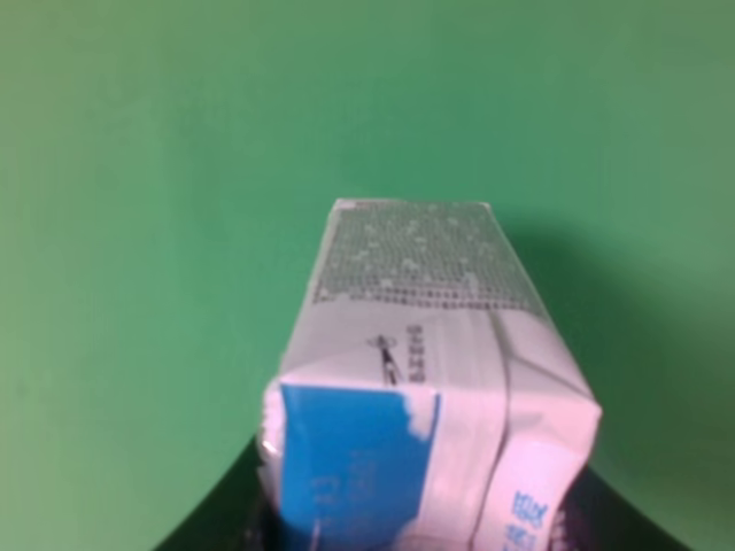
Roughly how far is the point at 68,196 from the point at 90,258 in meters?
0.02

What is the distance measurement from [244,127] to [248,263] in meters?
0.05

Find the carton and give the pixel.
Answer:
(426,379)

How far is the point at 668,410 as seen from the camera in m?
0.28

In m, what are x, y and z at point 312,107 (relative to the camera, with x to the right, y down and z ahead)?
(-0.021, -0.062, 0.256)

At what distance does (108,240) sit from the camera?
26.4 centimetres

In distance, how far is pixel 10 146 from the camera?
25.7 cm

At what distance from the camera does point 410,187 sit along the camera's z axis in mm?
263

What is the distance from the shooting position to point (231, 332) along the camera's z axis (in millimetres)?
269

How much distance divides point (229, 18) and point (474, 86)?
91 millimetres

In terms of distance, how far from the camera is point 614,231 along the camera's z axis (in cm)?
26.9

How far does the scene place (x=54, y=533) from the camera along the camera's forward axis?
0.29 meters

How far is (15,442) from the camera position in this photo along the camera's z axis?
0.28m

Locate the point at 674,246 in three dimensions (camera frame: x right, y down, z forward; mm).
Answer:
(117, -12, 271)

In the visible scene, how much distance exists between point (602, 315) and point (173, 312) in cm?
16.6
